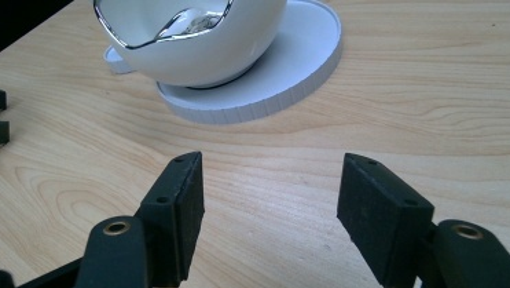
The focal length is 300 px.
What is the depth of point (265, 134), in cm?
21.0
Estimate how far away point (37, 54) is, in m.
0.431
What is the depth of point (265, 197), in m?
0.178
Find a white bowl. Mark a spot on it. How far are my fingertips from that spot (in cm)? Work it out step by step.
Where the fingertips would meet: at (270, 182), depth ≈ 11.2 cm
White bowl: at (190, 42), depth ≈ 17.8 cm
Forward = object depth − fingertip depth = 17.8 − 11.2 = 6.6 cm
Right of the fingertips ≈ -4.3 cm
Down from the fingertips ≈ -8.0 cm
Straight-line distance = √(forward² + right² + down²) = √(6.6² + (-4.3)² + (-8.0)²) = 11.2 cm
